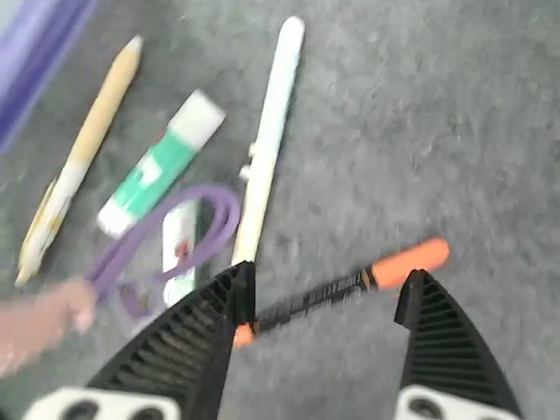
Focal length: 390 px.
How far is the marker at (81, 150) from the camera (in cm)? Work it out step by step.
Real span: about 15.5 cm
Opposite edges: (15, 284), (138, 36)
Apparent span = sqrt((138 - 15)^2 + (284 - 36)^2) = 277 px
Depth = focal length * real span / apparent span = 390 * 15.5 / 277 = 21.8 cm
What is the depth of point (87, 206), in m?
0.219
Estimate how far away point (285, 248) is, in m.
0.220
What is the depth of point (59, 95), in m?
0.212
